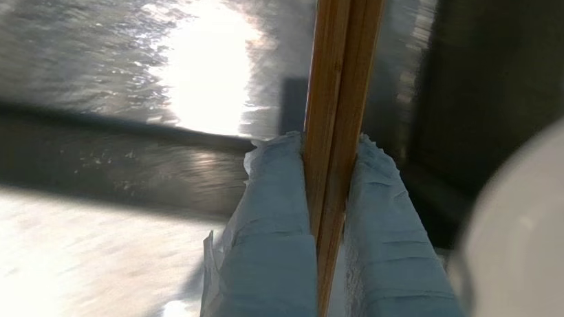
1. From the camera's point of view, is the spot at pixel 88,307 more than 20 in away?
no
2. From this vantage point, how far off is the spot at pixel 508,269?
About 9.3 in from the camera.
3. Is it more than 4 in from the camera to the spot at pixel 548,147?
yes
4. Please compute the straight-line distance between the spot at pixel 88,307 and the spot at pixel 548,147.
Straight line: 10.1 in.
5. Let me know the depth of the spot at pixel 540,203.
9.2 in from the camera.
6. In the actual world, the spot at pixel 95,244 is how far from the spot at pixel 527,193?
Estimated: 9.1 in.
